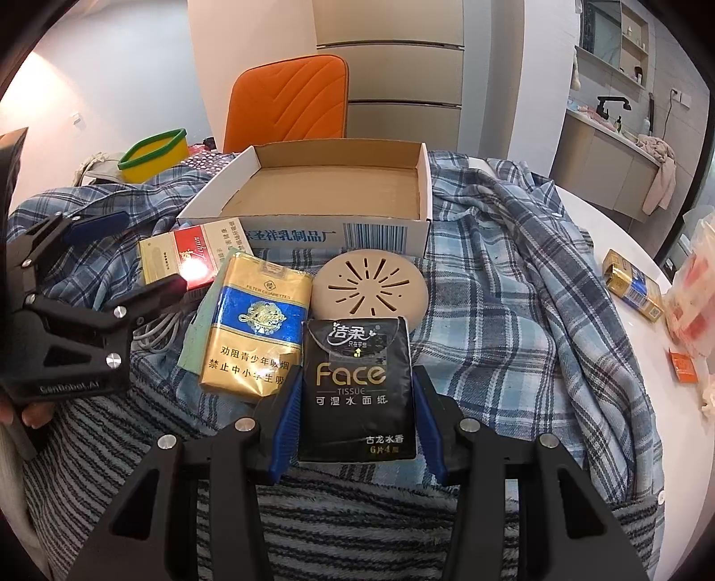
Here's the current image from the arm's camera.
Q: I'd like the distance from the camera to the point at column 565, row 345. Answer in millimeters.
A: Around 146 millimeters
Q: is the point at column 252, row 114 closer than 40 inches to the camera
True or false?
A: True
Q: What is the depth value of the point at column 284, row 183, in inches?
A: Around 12.4 inches
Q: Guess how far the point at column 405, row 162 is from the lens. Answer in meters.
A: Around 0.319 meters
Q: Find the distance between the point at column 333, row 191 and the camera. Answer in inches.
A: Around 11.5 inches
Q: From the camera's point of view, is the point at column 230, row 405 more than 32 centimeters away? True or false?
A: False
